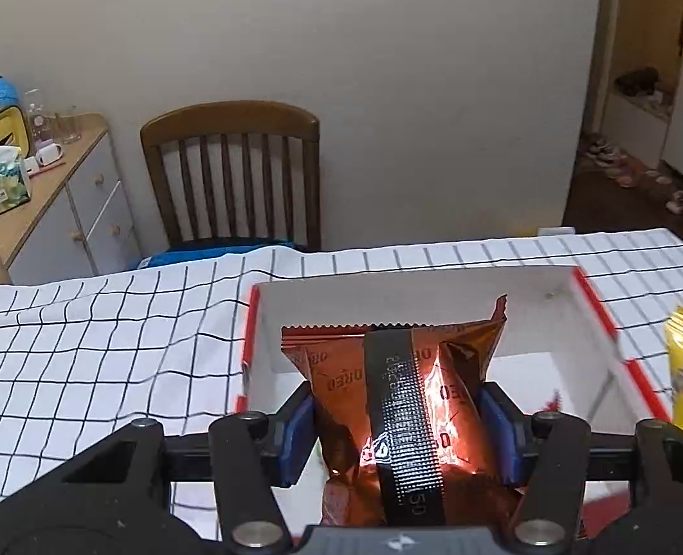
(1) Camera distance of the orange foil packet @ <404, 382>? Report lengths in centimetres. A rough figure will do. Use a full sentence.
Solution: Seen from the camera, the orange foil packet @ <404, 382> lies at a depth of 12 cm.
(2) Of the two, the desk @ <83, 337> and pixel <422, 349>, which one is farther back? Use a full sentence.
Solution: Seen from the camera, of the desk @ <83, 337> and pixel <422, 349> the further one is the desk @ <83, 337>.
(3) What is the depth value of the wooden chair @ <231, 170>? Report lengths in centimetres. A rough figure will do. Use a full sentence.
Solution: Seen from the camera, the wooden chair @ <231, 170> lies at a depth of 117 cm.
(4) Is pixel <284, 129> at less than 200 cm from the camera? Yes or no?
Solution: yes
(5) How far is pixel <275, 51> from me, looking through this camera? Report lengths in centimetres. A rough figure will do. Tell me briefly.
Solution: Pixel <275, 51> sits 101 cm from the camera.
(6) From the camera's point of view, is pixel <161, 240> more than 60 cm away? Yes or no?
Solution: yes
